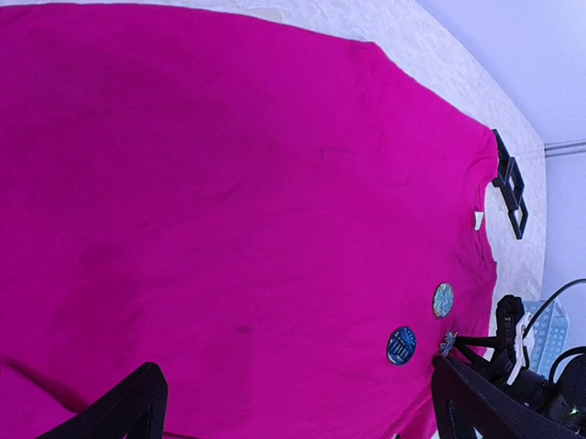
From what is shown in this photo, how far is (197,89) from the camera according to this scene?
0.225 m

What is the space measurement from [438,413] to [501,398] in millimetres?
29

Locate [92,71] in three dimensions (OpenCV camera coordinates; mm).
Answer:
(-144, -106, 185)

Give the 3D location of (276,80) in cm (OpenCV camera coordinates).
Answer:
(-1.3, -11.7, 25.8)

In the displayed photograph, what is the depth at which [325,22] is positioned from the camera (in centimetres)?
29.1

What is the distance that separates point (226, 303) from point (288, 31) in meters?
0.246

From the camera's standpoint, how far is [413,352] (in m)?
0.321

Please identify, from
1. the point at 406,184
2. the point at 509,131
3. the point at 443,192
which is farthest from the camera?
the point at 509,131

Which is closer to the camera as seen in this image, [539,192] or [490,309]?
[490,309]

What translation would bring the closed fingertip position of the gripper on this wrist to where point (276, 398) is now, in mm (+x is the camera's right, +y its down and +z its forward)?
(-13, 103, 151)

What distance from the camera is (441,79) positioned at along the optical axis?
1.289ft

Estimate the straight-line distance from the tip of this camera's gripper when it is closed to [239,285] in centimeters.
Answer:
14.7

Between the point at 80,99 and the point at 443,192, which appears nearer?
the point at 80,99

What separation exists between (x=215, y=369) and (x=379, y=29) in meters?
0.398

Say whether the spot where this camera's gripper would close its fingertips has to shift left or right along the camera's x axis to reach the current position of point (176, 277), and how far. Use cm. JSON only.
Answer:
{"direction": "left", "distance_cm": 8.1}

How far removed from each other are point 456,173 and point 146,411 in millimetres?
421

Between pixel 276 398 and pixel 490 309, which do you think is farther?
pixel 490 309

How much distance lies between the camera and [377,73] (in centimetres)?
30.9

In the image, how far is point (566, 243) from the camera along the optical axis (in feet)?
1.986

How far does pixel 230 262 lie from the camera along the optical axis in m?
0.232

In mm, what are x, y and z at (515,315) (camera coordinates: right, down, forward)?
(238, 104, 271)

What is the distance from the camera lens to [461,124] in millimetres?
391

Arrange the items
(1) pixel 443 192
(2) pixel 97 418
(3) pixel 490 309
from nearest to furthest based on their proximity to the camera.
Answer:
1. (2) pixel 97 418
2. (1) pixel 443 192
3. (3) pixel 490 309

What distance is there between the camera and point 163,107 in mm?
212

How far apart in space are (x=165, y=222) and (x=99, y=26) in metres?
0.164

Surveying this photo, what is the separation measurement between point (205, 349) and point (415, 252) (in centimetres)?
23.8

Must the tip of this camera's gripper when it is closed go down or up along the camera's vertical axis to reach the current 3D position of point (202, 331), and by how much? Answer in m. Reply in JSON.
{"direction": "down", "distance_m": 0.031}
